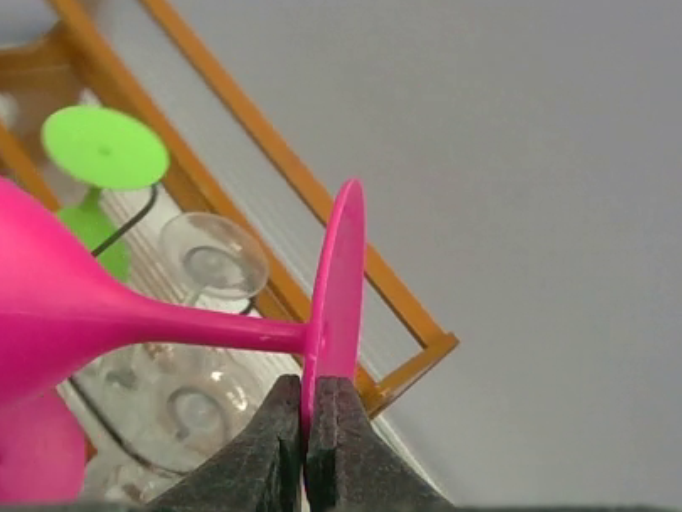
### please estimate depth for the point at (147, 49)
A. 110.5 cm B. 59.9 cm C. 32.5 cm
B. 59.9 cm

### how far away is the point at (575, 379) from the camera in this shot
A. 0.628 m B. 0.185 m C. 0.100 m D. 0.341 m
A. 0.628 m

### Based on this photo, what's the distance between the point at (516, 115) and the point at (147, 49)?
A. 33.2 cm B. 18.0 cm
A. 33.2 cm

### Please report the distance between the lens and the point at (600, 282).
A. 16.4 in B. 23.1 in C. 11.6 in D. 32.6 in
B. 23.1 in

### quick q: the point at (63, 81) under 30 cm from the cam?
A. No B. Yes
A. No

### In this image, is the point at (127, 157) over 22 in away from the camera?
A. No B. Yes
A. No

